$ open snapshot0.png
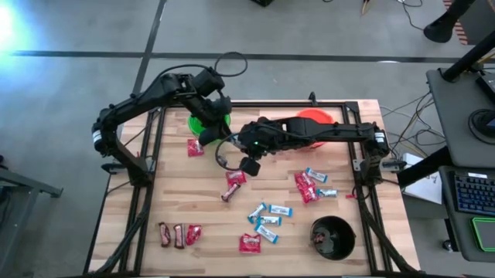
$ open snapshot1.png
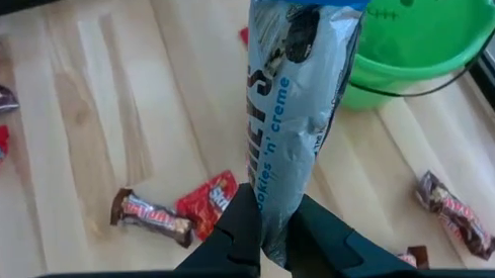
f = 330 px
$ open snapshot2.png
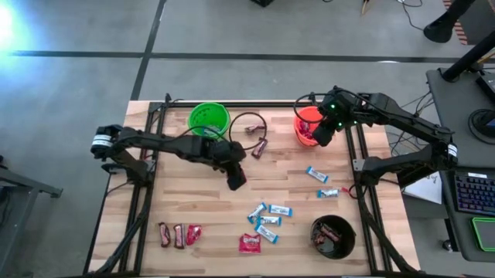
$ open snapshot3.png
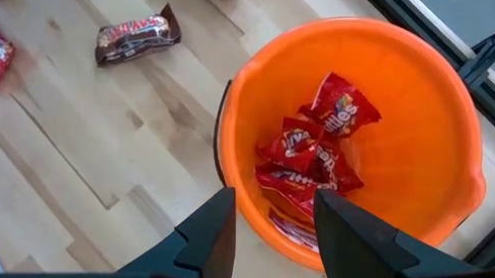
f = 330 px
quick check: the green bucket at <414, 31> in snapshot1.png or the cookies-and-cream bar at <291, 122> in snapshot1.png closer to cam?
The cookies-and-cream bar.
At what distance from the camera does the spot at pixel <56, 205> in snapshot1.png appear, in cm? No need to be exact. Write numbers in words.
Thirty-five centimetres.
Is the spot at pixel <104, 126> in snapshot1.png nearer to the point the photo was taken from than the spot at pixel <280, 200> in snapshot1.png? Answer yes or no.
No.
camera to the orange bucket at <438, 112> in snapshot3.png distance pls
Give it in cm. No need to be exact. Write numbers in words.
Twenty-three centimetres.
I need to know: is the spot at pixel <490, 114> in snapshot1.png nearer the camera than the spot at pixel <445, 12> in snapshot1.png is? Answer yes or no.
No.
